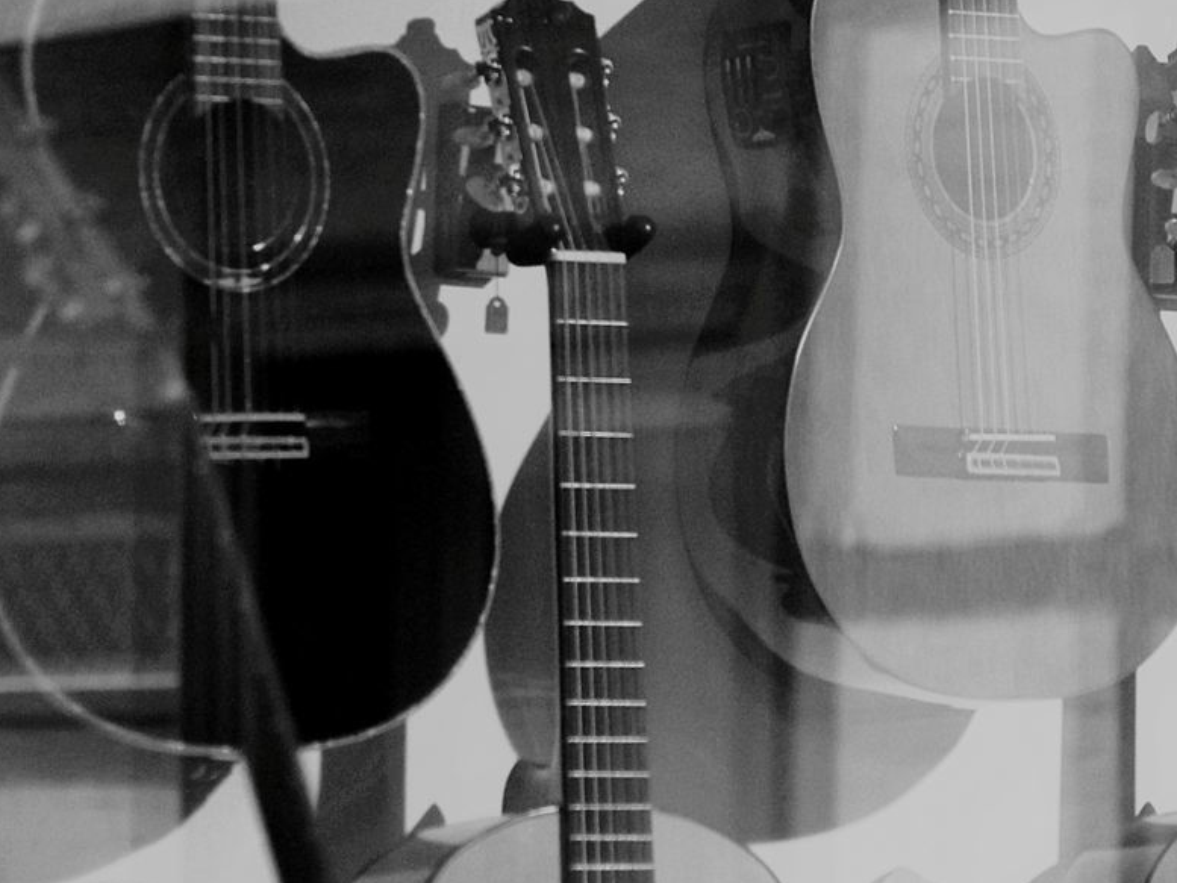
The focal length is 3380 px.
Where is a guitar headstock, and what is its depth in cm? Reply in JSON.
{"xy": [556, 129], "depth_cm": 202.1}
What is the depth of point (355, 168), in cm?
195.0
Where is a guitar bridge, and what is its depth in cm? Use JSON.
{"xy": [1000, 455], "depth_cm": 211.2}
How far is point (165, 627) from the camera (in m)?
1.791
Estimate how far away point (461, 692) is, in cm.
200.9
